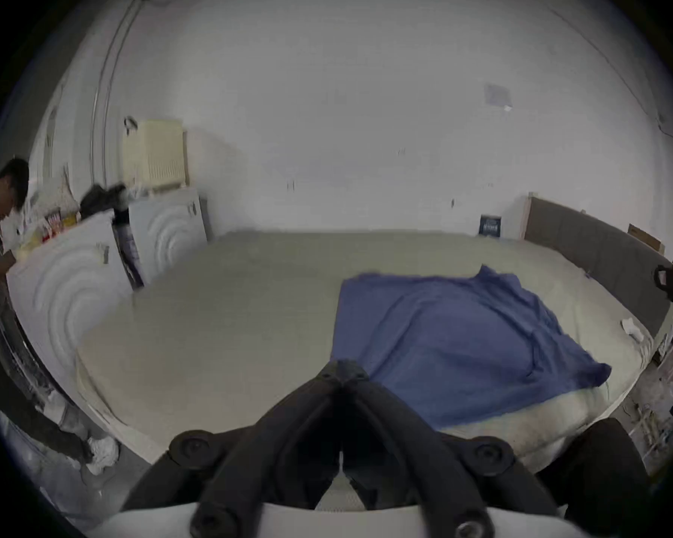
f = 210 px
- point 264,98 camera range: 966mm.
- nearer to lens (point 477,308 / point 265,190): Point 477,308.
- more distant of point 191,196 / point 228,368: Point 191,196.
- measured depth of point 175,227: 922mm.
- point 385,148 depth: 1056mm.
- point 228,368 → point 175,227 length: 972mm.
